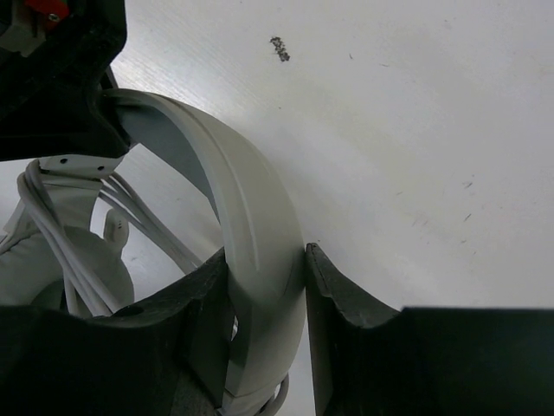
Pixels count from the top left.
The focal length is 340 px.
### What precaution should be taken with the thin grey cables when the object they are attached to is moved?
They should be kept free of snags and should not be pulled taut.

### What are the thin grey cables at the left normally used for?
Carrying electrical signals or power

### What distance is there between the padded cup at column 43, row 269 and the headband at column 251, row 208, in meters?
0.139

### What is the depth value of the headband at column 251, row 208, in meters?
0.121

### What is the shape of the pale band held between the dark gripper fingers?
A curved arc

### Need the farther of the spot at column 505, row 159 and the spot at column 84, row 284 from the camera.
spot at column 505, row 159

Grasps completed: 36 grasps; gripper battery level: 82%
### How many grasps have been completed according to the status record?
36 grasps

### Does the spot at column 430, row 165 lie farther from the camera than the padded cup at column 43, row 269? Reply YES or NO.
YES

